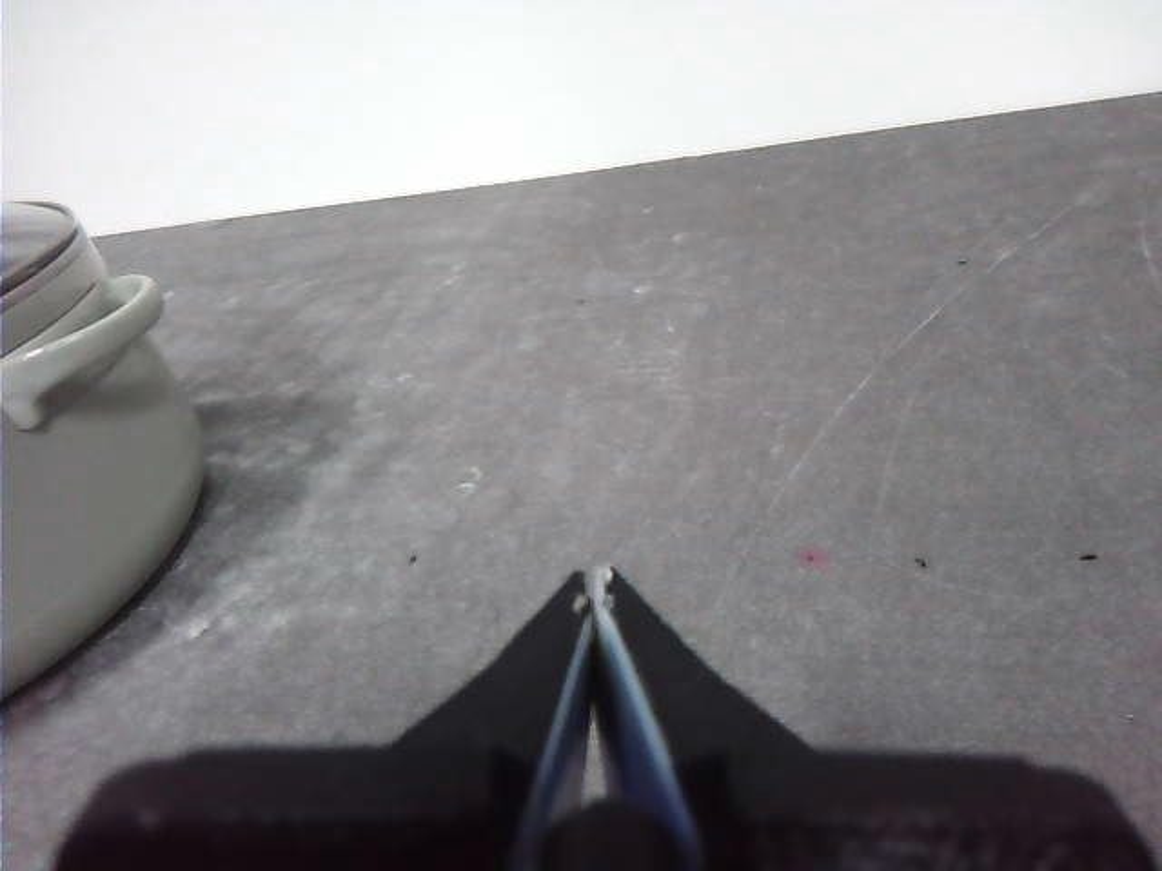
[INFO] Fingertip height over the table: 11.8 cm
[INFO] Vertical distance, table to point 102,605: 2.2 cm
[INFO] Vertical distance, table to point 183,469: 3.8 cm
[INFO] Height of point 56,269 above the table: 13.3 cm
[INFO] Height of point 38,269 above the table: 13.6 cm
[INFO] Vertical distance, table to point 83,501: 6.3 cm
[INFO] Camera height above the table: 21.2 cm
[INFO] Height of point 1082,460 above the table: 0.0 cm
